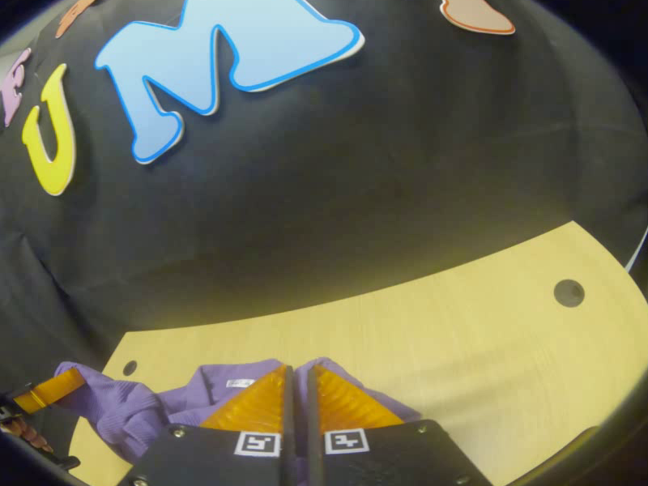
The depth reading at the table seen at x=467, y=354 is 0.245 m.
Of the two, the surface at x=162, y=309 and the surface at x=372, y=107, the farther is the surface at x=162, y=309.
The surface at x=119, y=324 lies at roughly 0.572 m from the camera.
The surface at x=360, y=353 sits 0.310 m from the camera.
